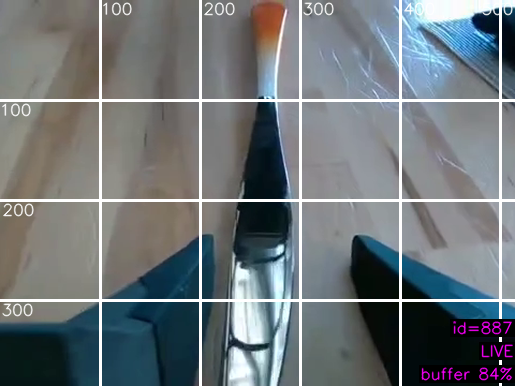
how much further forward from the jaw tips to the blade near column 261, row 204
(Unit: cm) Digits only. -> 1.2
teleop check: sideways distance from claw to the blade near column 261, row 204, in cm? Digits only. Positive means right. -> -0.9
